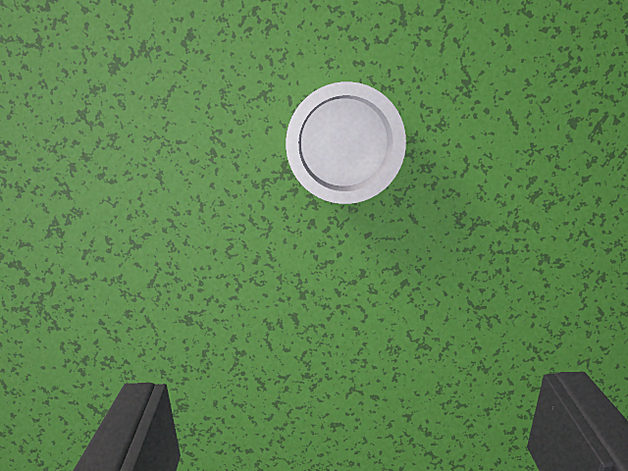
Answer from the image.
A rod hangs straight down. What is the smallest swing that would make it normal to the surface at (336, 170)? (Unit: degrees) 0 degrees.
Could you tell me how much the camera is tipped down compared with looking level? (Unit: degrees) 77 degrees.
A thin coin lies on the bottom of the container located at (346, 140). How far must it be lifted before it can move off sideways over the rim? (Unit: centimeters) 1 cm.
